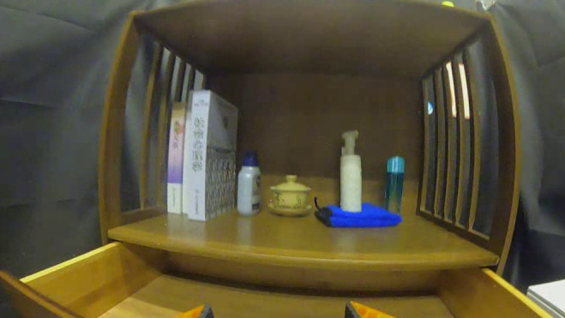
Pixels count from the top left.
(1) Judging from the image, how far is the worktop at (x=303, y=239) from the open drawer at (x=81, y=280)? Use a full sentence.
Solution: Measured in 3D, the distance from the worktop at (x=303, y=239) to the open drawer at (x=81, y=280) is 30.1 cm.
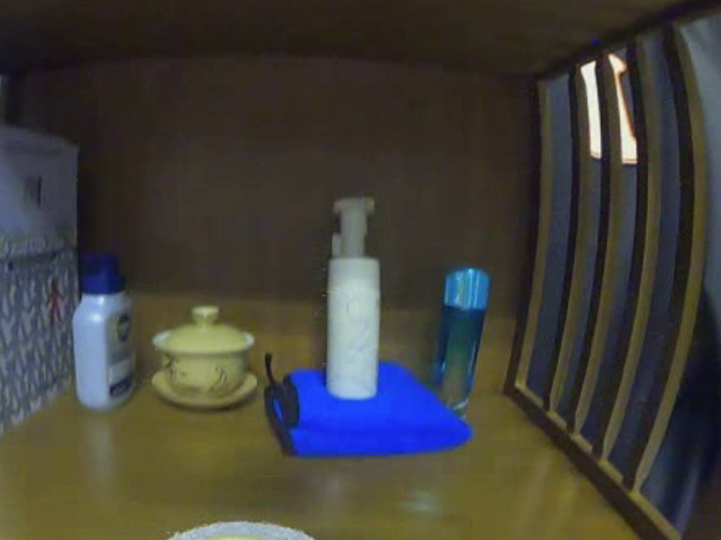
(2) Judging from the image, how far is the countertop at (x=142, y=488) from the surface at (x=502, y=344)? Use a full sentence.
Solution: Measured in 3D, the distance from the countertop at (x=142, y=488) to the surface at (x=502, y=344) is 39.1 cm.
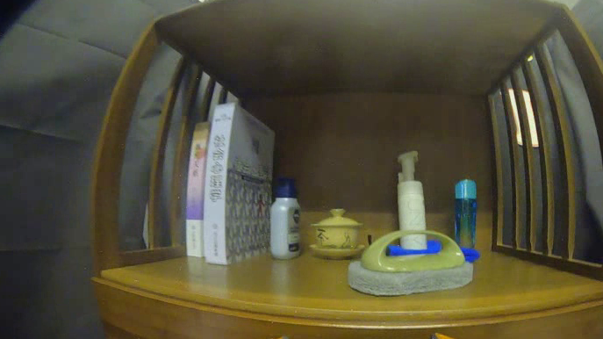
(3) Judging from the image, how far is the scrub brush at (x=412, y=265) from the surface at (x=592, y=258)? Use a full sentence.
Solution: Measured in 3D, the distance from the scrub brush at (x=412, y=265) to the surface at (x=592, y=258) is 21.7 cm.
